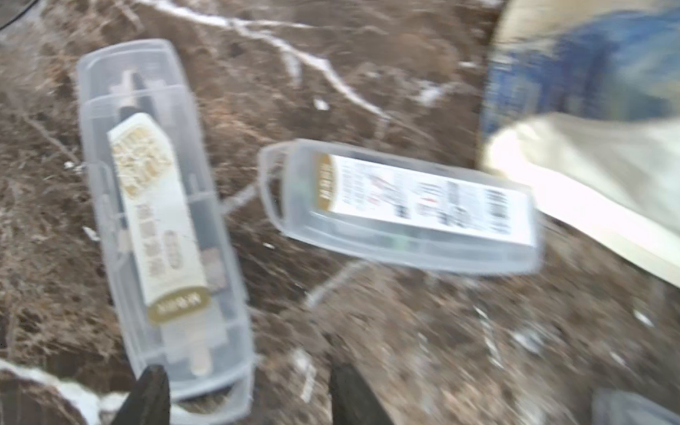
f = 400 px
Camera-to-spot at <250, 409> range? Give it in cm.
Answer:
I'd estimate 15.7cm.
Is it the spot at <185, 285> or the spot at <387, 279> that's closer to the camera?
Answer:
It looks like the spot at <185, 285> is nearer.
The spot at <319, 360> vs the spot at <187, 254>, which is nearer the lens?
Answer:
That's the spot at <187, 254>.
For this image, is the camera closer to the spot at <379, 3> or not, when compared with the spot at <147, 283>?
Answer:
No.
